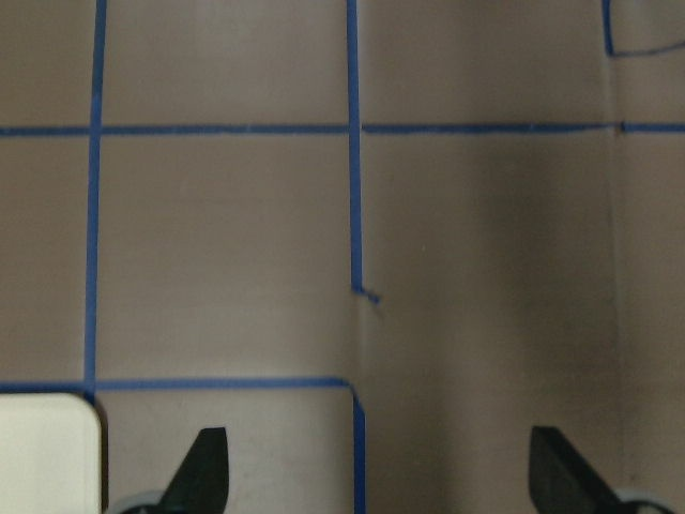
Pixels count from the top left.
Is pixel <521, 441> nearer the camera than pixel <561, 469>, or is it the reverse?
The closer one is pixel <561, 469>.
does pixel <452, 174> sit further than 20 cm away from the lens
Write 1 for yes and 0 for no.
1
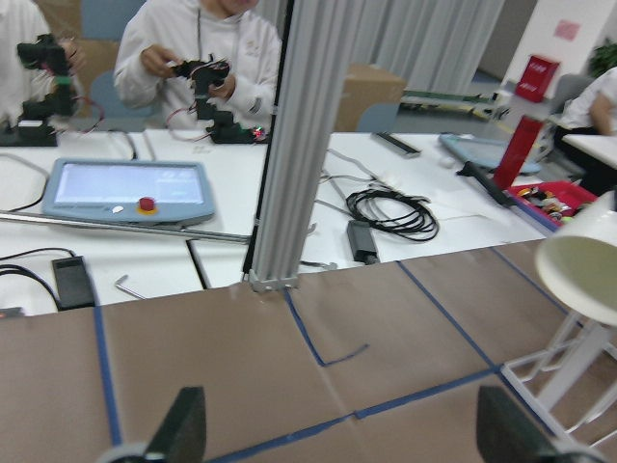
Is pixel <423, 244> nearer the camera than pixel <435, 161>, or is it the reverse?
The closer one is pixel <423, 244>.
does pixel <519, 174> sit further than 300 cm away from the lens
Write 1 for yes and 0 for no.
0
